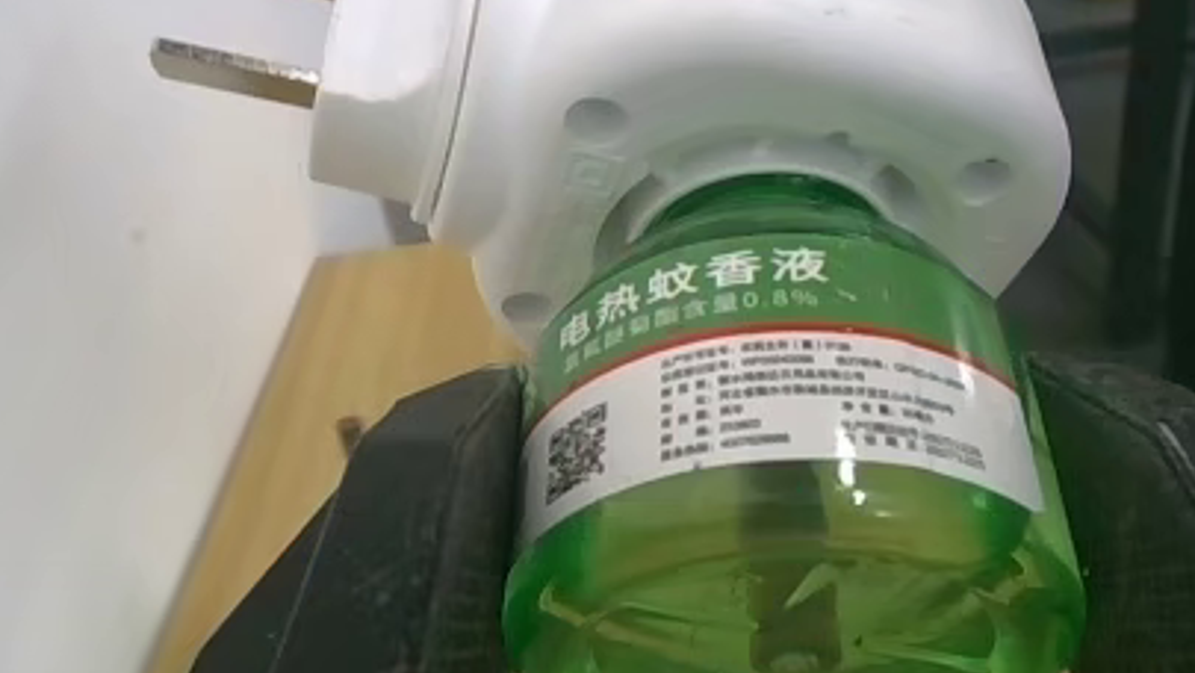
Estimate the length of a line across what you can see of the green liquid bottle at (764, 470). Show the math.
True size ≈ 3.5 cm
Edge pixels: (526, 470), (1051, 470)
Size in pixels = 1051 - 526 = 525 px
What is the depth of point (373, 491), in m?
0.072
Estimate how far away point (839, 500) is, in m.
0.069
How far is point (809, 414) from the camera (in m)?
0.072
